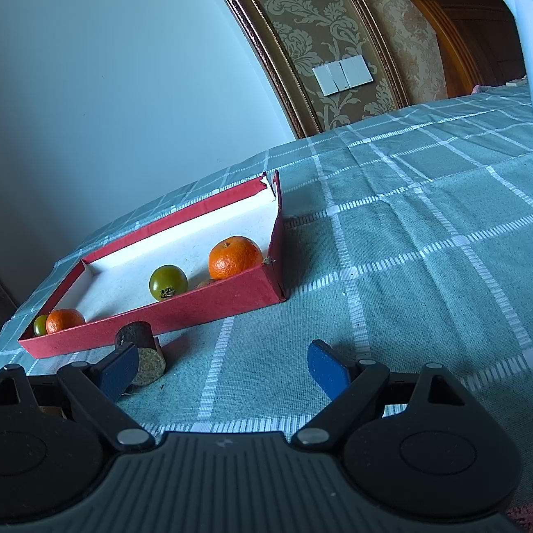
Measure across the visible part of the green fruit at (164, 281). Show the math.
Real size ≈ 3.4 cm
Endpoints: (149, 287), (185, 275)
Size in pixels = sqrt((185 - 149)^2 + (287 - 275)^2) = 38 px
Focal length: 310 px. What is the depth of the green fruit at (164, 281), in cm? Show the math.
Distance = focal length * real size / size in pixels = 310 * 3.4 / 38 = 27.7 cm
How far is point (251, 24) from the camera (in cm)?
61.9
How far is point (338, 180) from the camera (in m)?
0.339
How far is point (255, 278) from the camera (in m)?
0.202
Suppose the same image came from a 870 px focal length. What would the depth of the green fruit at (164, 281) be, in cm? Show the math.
Distance = focal length * real size / size in pixels = 870 * 3.4 / 38 = 77.8 cm
